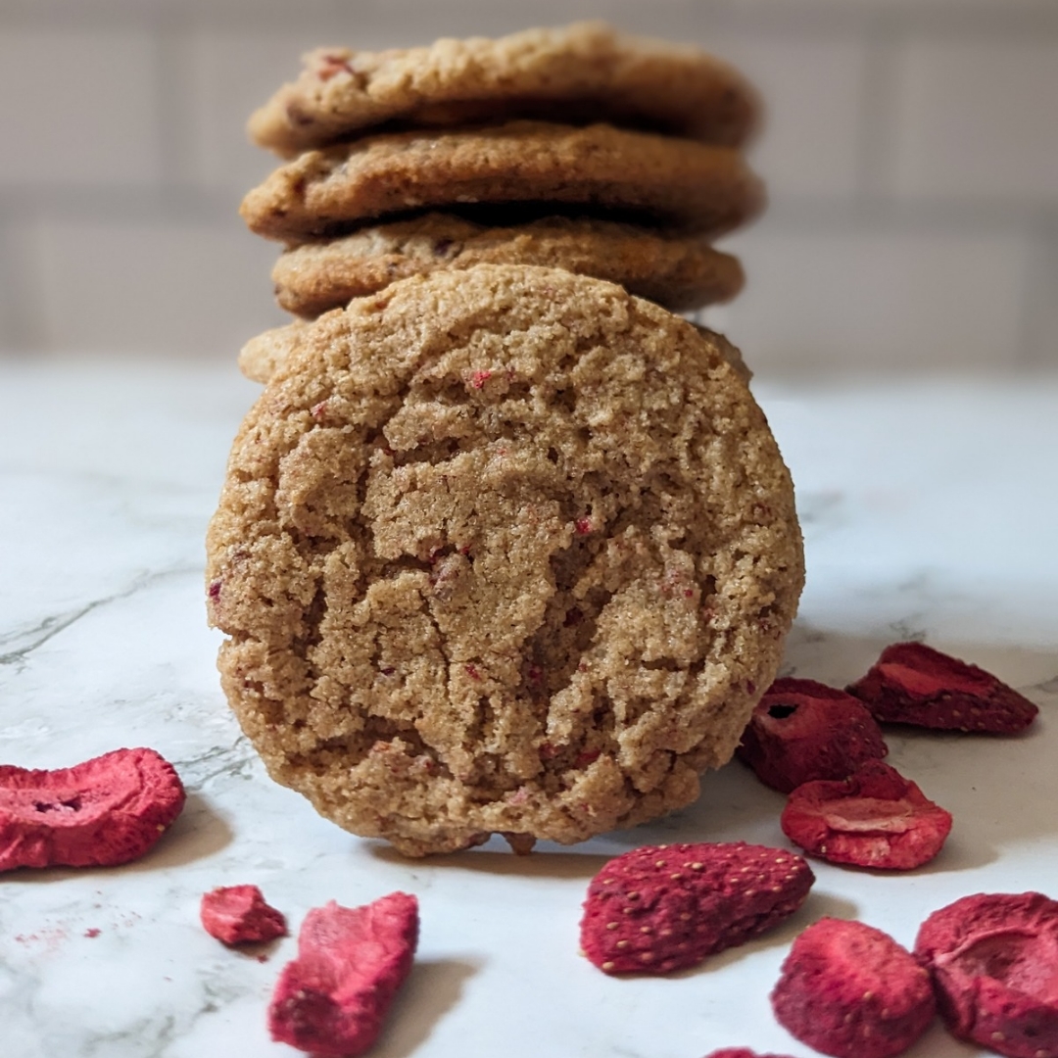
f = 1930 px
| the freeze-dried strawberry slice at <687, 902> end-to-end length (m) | 0.03 |
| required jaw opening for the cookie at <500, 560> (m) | 0.07 |
